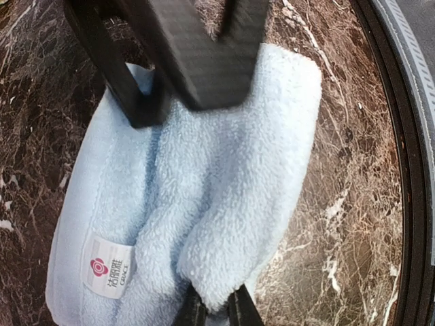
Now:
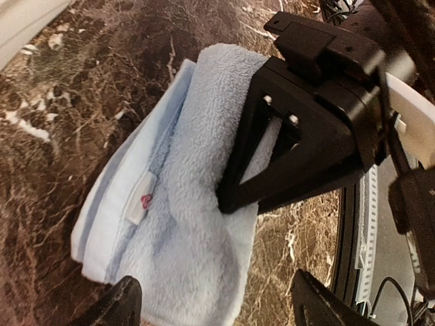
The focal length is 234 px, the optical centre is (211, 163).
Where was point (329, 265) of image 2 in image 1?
[395, 276]
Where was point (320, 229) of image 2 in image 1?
[377, 238]
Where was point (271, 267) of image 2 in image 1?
[304, 310]
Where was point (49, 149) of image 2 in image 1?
[16, 237]
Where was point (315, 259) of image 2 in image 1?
[373, 278]
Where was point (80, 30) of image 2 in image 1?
[11, 100]
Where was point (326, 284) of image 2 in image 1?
[391, 301]
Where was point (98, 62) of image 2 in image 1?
[31, 128]
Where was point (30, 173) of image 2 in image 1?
[9, 263]
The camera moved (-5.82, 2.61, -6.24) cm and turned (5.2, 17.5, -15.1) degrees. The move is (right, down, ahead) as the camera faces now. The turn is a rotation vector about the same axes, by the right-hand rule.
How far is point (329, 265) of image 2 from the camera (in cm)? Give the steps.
In image 1: (395, 276)
Lens distortion: too large to triangulate
Depth ≈ 23.0 cm
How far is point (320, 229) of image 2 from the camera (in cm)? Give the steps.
In image 1: (377, 238)
Lens distortion: too large to triangulate
Depth ≈ 22.9 cm
